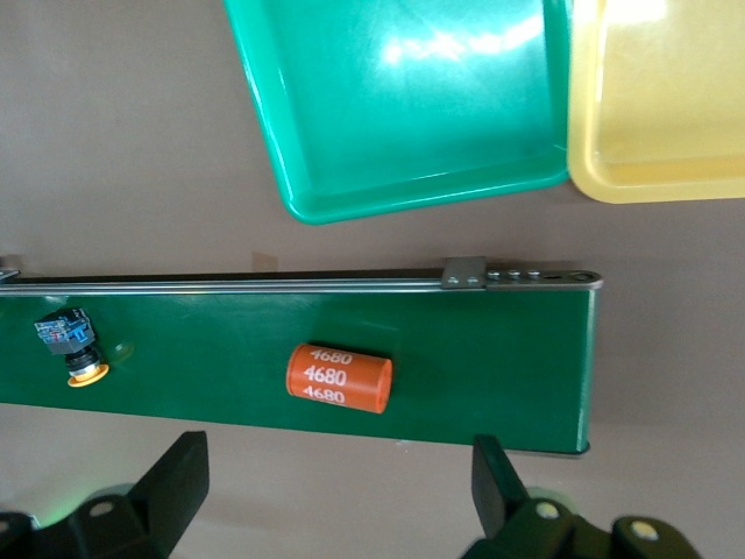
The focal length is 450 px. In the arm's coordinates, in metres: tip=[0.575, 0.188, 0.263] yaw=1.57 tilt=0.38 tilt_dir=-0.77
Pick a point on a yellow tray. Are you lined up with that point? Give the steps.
Yellow tray: at (658, 64)
Going straight down, the gripper lands at: (439, 238)
Gap right in the picture ~ 0.147 m
Gap up in the picture ~ 0.139 m
Picture right, in the arm's axes = (cos(yaw), sin(yaw)) = (cos(1.57), sin(1.57)) = (0.001, 1.000)
Picture up, in the arm's axes = (-sin(yaw), cos(yaw)) = (-1.000, 0.001)
Move = gap right * picture right + gap up * picture up = 0.147 * (0.001, 1.000) + 0.139 * (-1.000, 0.001) = (-0.139, 0.147) m
New position = tip + move = (0.575, 0.188) + (-0.139, 0.147) = (0.436, 0.335) m
Length of the move = sqrt((-0.139)**2 + 0.147**2) = 0.202 m
Lined up (within 0.02 m)? 0.202 >= 0.02, so no
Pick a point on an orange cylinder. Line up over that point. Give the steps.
Orange cylinder: at (347, 379)
Going straight down, the gripper lands at: (439, 238)
Gap right in the picture ~ -0.060 m
Gap up in the picture ~ -0.097 m
Picture right, in the arm's axes = (cos(yaw), sin(yaw)) = (cos(1.57), sin(1.57)) = (0.001, 1.000)
Picture up, in the arm's axes = (-sin(yaw), cos(yaw)) = (-1.000, 0.001)
Move = gap right * picture right + gap up * picture up = -0.060 * (0.001, 1.000) + (-0.097) * (-1.000, 0.001) = (0.097, -0.060) m
New position = tip + move = (0.575, 0.188) + (0.097, -0.060) = (0.672, 0.128) m
Length of the move = sqrt(0.097**2 + (-0.060)**2) = 0.114 m
Lined up to begin with (within 0.02 m)? 0.114 >= 0.02, so no
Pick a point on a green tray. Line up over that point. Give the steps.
Green tray: at (397, 105)
Going straight down, the gripper lands at: (439, 238)
Gap right in the picture ~ -0.039 m
Gap up in the picture ~ 0.113 m
Picture right, in the arm's axes = (cos(yaw), sin(yaw)) = (cos(1.57), sin(1.57)) = (0.001, 1.000)
Picture up, in the arm's axes = (-sin(yaw), cos(yaw)) = (-1.000, 0.001)
Move = gap right * picture right + gap up * picture up = -0.039 * (0.001, 1.000) + 0.113 * (-1.000, 0.001) = (-0.113, -0.039) m
New position = tip + move = (0.575, 0.188) + (-0.113, -0.039) = (0.462, 0.149) m
Length of the move = sqrt((-0.113)**2 + (-0.039)**2) = 0.120 m
Lined up to begin with (within 0.02 m)? 0.120 >= 0.02, so no
